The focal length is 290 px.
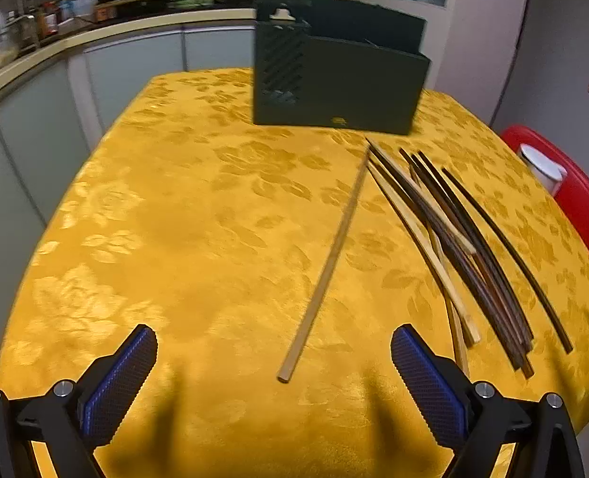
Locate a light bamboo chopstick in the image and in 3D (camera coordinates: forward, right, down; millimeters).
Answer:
(327, 265), at (199, 23, 18)

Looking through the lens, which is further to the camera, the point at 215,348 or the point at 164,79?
the point at 164,79

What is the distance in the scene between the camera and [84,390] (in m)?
0.060

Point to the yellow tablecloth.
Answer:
(187, 236)

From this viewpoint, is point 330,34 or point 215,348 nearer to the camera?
point 215,348

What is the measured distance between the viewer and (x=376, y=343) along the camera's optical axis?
0.164 meters

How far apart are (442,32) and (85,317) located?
3.307ft

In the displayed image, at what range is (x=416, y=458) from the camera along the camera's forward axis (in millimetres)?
116

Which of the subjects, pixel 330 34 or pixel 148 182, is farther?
pixel 330 34

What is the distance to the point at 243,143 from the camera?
11.69 inches

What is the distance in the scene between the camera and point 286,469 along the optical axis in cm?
11.1

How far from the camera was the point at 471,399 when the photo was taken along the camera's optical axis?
0.065 meters

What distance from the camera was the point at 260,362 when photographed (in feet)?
0.489

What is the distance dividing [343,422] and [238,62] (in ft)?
3.352

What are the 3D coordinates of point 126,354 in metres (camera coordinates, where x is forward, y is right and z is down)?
(0.081, -0.056, 0.039)

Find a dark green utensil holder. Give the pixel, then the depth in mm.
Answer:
[339,75], 289 mm

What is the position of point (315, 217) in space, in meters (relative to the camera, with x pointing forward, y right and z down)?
(0.230, 0.017, -0.017)

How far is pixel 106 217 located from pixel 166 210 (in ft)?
0.183

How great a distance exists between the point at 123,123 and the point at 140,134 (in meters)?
0.058

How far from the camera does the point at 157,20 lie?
0.662m
